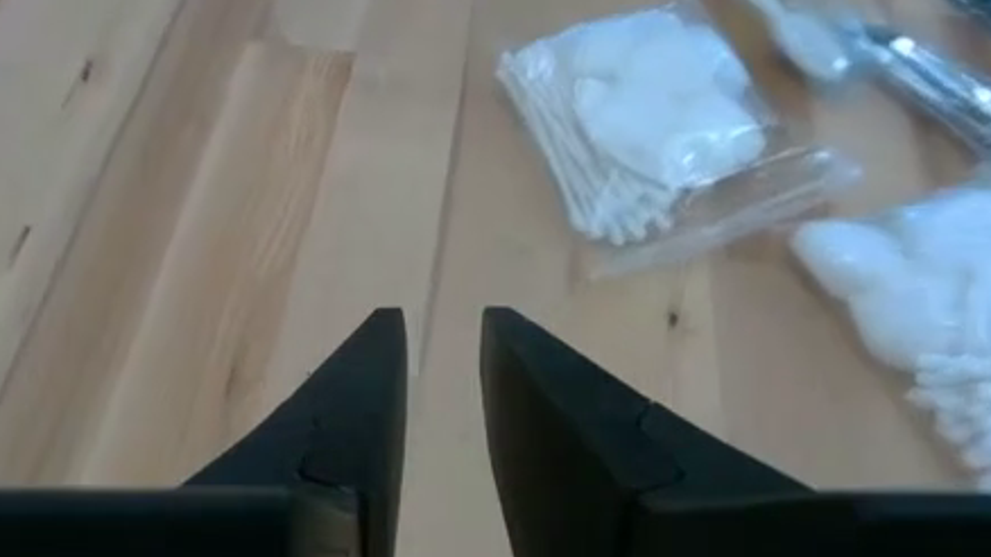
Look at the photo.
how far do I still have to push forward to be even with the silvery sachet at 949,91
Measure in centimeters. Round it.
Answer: around 18 cm
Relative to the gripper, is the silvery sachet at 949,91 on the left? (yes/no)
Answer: no
